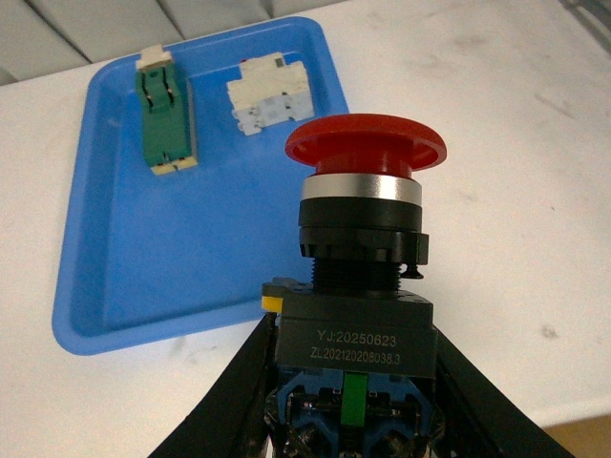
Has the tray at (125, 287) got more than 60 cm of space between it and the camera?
no
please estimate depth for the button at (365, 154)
7.9 cm
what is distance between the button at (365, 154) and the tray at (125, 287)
30.9 cm
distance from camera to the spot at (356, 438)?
7.3 cm
